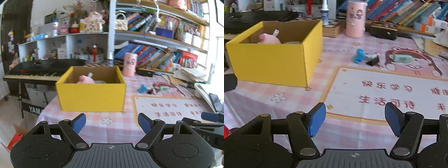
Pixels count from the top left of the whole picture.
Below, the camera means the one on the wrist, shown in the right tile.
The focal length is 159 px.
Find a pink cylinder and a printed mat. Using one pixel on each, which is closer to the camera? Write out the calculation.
Pink cylinder: at (356, 19), depth ≈ 64.5 cm
Printed mat: at (403, 96), depth ≈ 37.1 cm
Comparison: 37.1 < 64.5
Answer: printed mat
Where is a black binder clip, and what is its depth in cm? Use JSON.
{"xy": [373, 61], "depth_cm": 48.7}
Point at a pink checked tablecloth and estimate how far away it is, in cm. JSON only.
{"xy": [254, 96], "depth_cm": 32.6}
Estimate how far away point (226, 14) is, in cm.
87.3
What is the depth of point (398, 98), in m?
0.36
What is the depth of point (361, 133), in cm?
28.7
